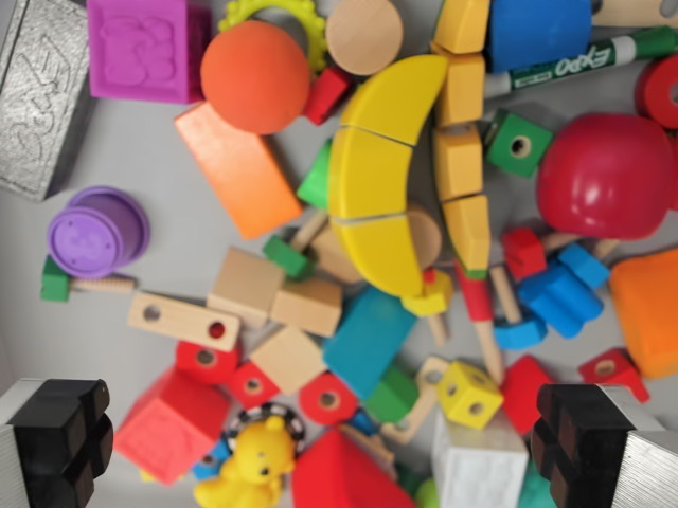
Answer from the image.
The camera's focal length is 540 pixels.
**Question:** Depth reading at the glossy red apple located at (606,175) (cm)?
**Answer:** 30.3

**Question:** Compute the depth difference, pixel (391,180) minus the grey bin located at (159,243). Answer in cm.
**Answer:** -8.4

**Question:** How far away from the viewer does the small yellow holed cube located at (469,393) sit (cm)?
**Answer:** 38.5

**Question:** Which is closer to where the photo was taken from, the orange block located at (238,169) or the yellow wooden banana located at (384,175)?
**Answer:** yellow wooden banana

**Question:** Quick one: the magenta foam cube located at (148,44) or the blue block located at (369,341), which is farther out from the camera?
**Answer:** blue block

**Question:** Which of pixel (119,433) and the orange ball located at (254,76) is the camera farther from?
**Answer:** pixel (119,433)

